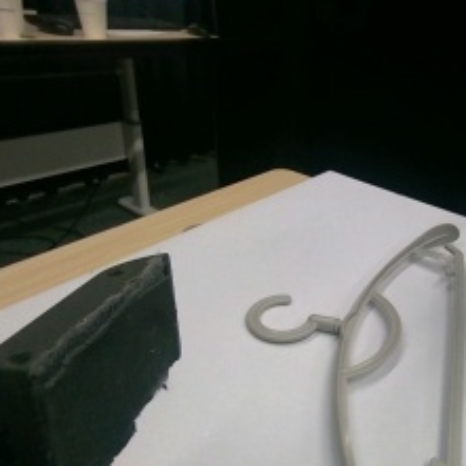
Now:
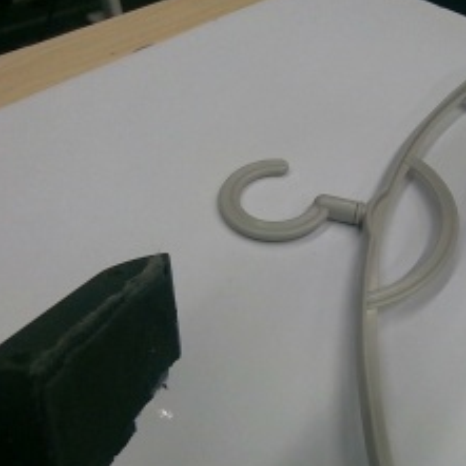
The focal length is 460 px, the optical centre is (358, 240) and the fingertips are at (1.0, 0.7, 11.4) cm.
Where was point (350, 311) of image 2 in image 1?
[330, 382]
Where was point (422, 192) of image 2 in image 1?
[380, 314]
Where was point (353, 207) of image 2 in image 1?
[333, 322]
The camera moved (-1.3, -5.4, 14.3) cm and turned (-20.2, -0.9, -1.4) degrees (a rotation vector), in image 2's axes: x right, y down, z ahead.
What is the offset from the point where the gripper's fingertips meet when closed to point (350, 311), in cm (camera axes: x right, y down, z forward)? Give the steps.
In image 1: (330, 382)
Lens distortion: small
Without the rotation = (330, 382) rotated by (20.2, 0.9, 1.4) degrees = (337, 215)
Disparity in y = 215 - 311 = -96 px
Pixels from centre = 215 - 240 = -25 px
Depth = (focal length * move down - pixels from centre * move ahead) / disparity = (460 * (-5.4) - (-25) * 14.3) / (-96) = (-2484 - (-357.5)) / (-96) = -2126.5 / (-96) = 22.2 cm
Right of the camera = (x - centre x) * depth / focal length = (350 - 358) * 22.2 / 460 = -0.4 cm
Down from the camera = (y - centre y) * depth / focal length = (311 - 240) * 22.2 / 460 = 3.4 cm
From the fingertips = (right, down, depth) - fingertips = (-0.4, 3.4, 22.2) - (1.0, 0.7, 11.4) = (-1.4, 2.7, 10.8) cm
Between the fingers? no
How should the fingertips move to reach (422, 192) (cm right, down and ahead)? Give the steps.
In image 1: (380, 314)
Lens distortion: small
Without the rotation = (380, 314) rotated by (20.2, 0.9, 1.4) degrees = (388, 151)
Disparity in y = 151 - 192 = -41 px
Pixels from centre = 151 - 240 = -89 px
Depth = (focal length * move down - pixels from centre * move ahead) / disparity = (460 * (-5.4) - (-89) * 14.3) / (-41) = (-2484 - (-1272.7)) / (-41) = -1211.3 / (-41) = 29.5 cm
Right of the camera = (x - centre x) * depth / focal length = (422 - 358) * 29.5 / 460 = 4.1 cm
Down from the camera = (y - centre y) * depth / focal length = (192 - 240) * 29.5 / 460 = -3.1 cm
From the fingertips = (right, down, depth) - fingertips = (4.1, -3.1, 29.5) - (1.0, 0.7, 11.4) = (3.1, -3.8, 18.1) cm
Between the fingers? no
